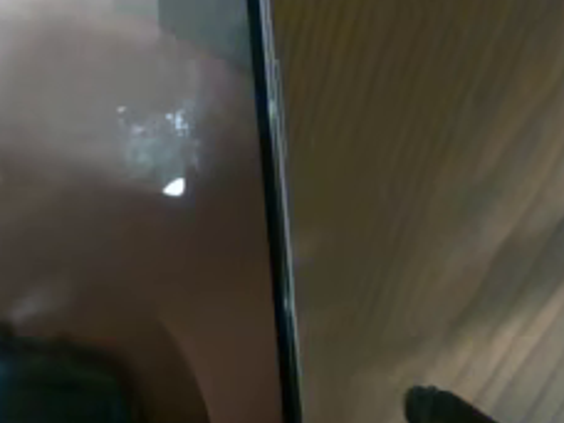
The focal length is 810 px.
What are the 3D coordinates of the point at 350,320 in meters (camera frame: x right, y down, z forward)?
(0.020, 0.035, 0.275)

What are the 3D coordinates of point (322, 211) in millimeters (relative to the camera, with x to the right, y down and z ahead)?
(11, 0, 242)

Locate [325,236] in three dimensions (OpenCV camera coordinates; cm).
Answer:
(1.2, 0.7, 24.9)

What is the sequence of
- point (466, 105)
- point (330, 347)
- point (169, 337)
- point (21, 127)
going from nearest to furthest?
point (21, 127)
point (466, 105)
point (169, 337)
point (330, 347)

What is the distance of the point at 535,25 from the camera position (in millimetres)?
222

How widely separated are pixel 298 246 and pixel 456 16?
0.08 m

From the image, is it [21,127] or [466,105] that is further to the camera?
[466,105]

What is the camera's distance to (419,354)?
295mm

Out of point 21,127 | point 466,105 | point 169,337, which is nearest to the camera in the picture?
point 21,127

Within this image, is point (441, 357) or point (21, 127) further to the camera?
point (441, 357)

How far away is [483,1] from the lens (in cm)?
21.3

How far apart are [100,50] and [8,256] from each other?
6.8 cm

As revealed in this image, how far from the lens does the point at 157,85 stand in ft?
0.64

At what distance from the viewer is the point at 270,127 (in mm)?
217

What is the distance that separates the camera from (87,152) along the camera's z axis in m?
0.20

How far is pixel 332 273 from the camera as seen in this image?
0.851 feet

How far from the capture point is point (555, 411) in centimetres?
34.0

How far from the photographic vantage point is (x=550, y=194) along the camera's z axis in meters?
0.26

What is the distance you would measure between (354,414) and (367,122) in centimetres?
12.7

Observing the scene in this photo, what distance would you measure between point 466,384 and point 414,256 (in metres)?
0.07

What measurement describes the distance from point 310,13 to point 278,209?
0.06 meters

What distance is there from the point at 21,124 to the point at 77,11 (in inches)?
1.31
